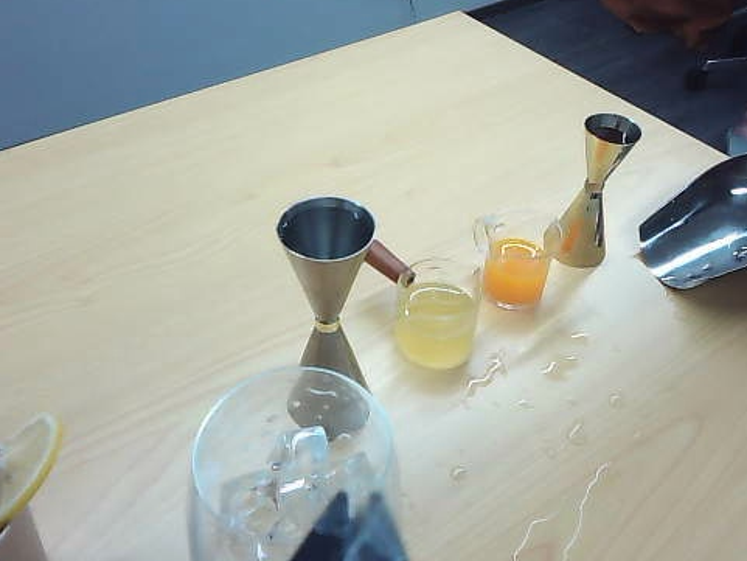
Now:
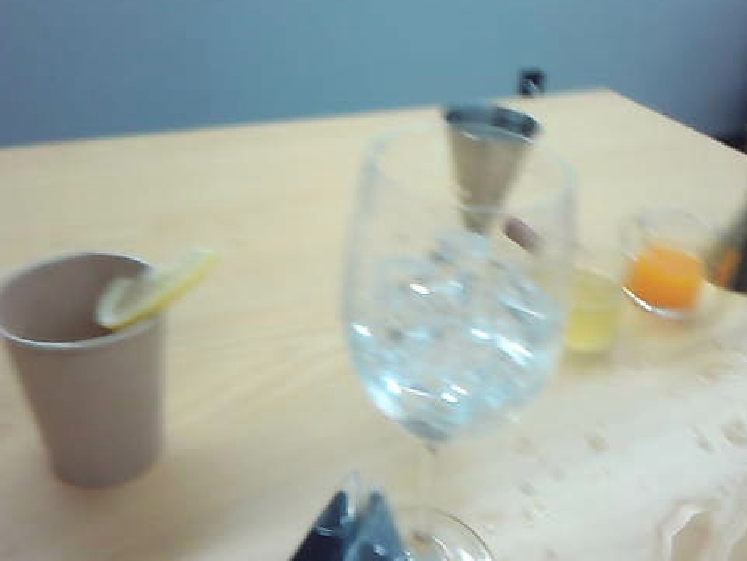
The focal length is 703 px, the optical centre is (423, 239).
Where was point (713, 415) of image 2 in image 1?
[557, 418]
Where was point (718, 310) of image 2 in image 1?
[563, 288]
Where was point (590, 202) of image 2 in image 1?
[444, 178]
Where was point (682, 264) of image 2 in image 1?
[527, 267]
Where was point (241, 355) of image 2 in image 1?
[117, 450]
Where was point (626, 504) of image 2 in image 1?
[485, 535]
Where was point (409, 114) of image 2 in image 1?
[253, 82]
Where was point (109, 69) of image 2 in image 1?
out of view
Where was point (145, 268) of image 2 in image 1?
out of view
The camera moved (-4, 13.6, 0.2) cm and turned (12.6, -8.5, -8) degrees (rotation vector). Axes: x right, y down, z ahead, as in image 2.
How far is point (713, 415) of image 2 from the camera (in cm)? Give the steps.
Match in image 1: (557, 418)
Lens distortion: small
Corrected for the turn = (557, 418) rotated by (-12.6, 8.5, 8) degrees = (645, 635)
Disparity in y = 635 - 415 = 220 px
Pixels from centre = 635 - 239 = 396 px
Depth = (focal length · move down - pixels from centre · move ahead) / disparity = (703 · 13.6 - 396 · 0.2) / 220 = (9560.8 - 79.2) / 220 = 9481.6 / 220 = 43.1 cm
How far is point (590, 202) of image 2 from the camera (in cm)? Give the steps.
Match in image 1: (444, 178)
Lens distortion: small
Corrected for the turn = (444, 178) rotated by (-12.6, 8.5, 8) degrees = (548, 344)
Disparity in y = 344 - 202 = 142 px
Pixels from centre = 344 - 239 = 105 px
Depth = (focal length · move down - pixels from centre · move ahead) / disparity = (703 · 13.6 - 105 · 0.2) / 142 = (9560.8 - 21) / 142 = 9539.8 / 142 = 67.2 cm
